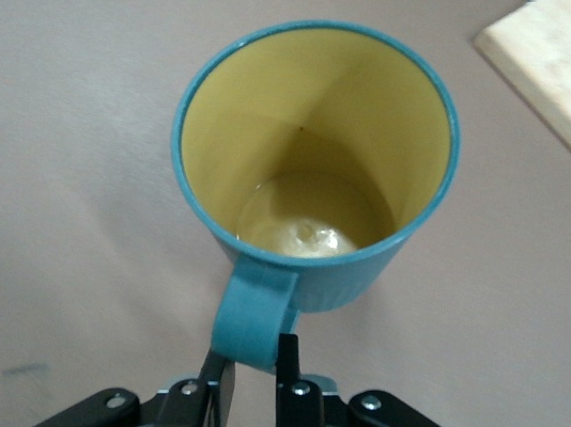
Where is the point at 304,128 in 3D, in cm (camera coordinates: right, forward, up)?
(0.8, 18.4, 3.8)

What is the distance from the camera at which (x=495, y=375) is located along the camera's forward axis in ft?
0.74

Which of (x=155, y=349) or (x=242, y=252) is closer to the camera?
(x=242, y=252)

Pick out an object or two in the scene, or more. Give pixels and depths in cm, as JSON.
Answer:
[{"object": "cup", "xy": [314, 171], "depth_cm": 21.0}]

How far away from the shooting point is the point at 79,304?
206mm

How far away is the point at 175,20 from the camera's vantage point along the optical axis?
27.5cm

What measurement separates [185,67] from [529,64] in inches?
9.39

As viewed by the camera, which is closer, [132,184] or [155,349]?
[155,349]

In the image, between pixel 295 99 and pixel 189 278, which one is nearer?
pixel 295 99

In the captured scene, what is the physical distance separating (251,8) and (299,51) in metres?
0.17

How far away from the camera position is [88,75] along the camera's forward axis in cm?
25.1

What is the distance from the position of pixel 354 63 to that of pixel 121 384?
0.18m

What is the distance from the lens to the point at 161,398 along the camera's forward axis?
121mm

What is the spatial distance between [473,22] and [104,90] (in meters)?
0.27

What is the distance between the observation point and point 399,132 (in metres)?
0.16

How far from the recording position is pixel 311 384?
0.394 ft

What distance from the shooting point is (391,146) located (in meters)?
0.17

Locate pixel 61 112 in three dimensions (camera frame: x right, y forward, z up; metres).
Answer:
(-0.131, 0.240, 0.059)
